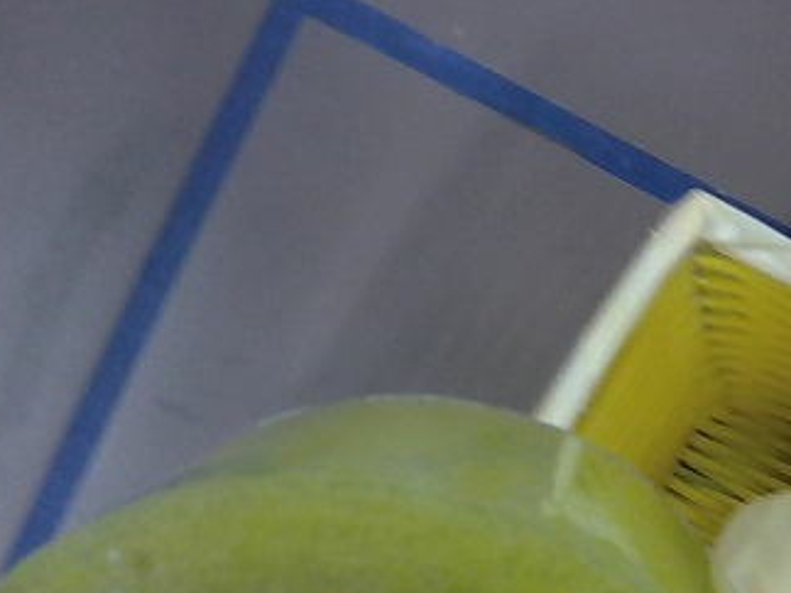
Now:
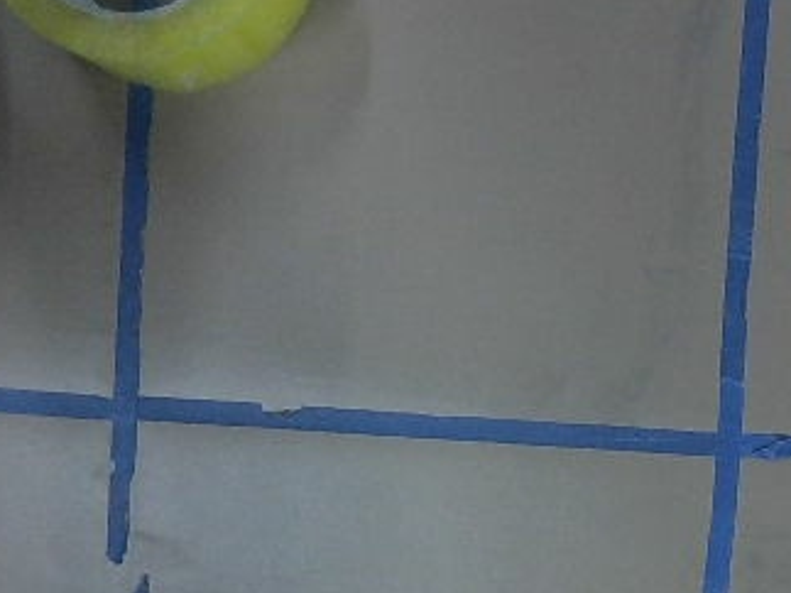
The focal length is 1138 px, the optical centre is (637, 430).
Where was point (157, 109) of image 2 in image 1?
out of view
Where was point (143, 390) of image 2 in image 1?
out of view
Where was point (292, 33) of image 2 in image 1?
out of view
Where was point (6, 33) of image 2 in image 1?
out of view
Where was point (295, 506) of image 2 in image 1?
out of view
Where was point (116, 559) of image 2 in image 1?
out of view
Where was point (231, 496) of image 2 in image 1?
out of view
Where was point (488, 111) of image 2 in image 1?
out of view
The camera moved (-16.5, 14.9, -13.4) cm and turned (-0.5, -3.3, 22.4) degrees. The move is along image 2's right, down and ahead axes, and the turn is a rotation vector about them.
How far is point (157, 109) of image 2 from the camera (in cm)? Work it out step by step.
In image 1: out of view, so can't triangulate
Depth ~ 45.0 cm
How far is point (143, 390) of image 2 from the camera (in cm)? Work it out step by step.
In image 1: out of view, so can't triangulate
Depth ~ 45.7 cm
